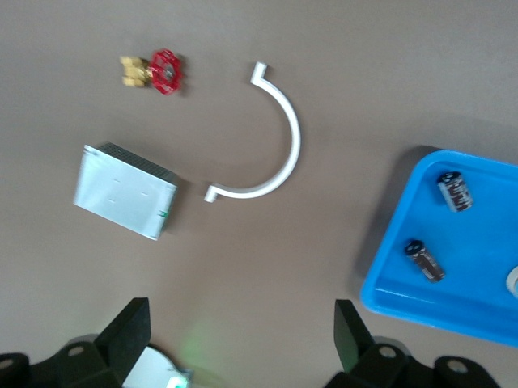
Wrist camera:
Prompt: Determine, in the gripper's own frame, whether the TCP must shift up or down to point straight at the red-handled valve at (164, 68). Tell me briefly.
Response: It's up.

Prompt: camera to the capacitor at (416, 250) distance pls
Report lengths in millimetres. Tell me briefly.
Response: About 439 millimetres.

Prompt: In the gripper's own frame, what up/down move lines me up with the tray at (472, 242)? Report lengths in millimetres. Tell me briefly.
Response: Move the gripper 28 millimetres down.

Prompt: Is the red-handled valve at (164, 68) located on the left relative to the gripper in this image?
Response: yes

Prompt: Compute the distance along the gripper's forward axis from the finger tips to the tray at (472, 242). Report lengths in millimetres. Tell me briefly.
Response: 285 millimetres in the pointing direction.

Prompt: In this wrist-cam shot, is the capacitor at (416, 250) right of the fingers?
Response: yes

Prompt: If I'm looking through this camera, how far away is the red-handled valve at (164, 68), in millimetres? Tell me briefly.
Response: About 370 millimetres.

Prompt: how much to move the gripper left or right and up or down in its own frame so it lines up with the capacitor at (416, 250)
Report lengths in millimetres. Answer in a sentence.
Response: The gripper should go 227 millimetres to the right and 37 millimetres down.

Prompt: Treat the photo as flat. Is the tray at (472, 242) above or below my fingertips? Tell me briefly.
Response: The tray at (472, 242) appears above the fingertips in the photo.

